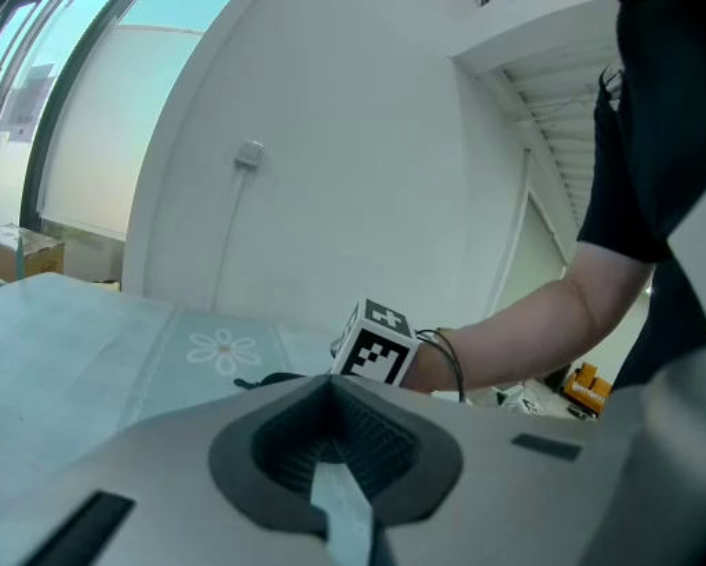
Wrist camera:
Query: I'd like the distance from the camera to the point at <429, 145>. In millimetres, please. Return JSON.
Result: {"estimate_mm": 970}
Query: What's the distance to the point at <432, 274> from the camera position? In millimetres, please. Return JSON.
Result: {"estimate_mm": 1215}
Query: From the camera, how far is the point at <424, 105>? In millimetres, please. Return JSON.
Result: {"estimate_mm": 891}
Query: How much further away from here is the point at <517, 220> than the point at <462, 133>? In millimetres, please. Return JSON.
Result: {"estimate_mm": 497}
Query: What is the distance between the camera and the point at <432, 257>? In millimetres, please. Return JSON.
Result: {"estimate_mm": 1178}
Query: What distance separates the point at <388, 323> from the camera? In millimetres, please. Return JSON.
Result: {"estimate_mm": 204}
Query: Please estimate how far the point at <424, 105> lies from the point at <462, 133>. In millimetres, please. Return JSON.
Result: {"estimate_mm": 339}
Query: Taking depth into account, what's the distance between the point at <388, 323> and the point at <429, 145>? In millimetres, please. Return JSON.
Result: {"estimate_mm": 1153}
